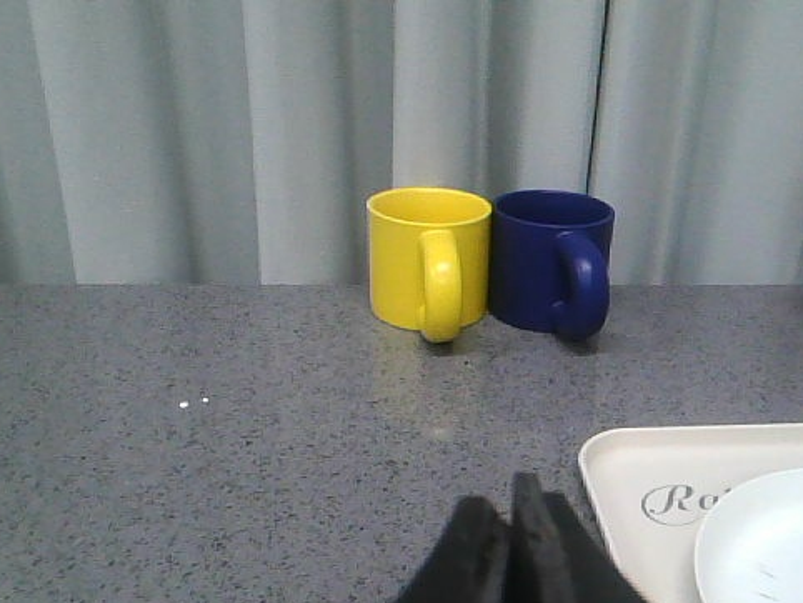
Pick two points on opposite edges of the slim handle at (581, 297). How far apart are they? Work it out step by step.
Real span ≈ 7.0 cm
Edge pixels: (579, 339), (584, 238)
Span in pixels = √((584 - 579)² + (339 - 238)²) = 101 px
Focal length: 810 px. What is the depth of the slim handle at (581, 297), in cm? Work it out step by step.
Depth = focal length × real span / span in pixels = 810 × 7.0 / 101 = 56.1 cm
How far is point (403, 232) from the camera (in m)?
0.549
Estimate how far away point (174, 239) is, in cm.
63.5
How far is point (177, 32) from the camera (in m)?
0.582
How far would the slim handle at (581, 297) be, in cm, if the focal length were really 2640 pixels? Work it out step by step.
Depth = focal length × real span / span in pixels = 2640 × 7.0 / 101 = 183.0 cm
